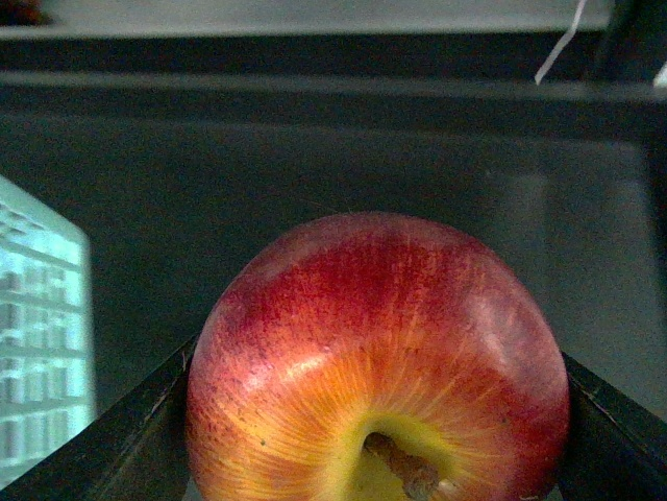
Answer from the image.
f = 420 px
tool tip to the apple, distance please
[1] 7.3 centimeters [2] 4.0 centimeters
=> 2
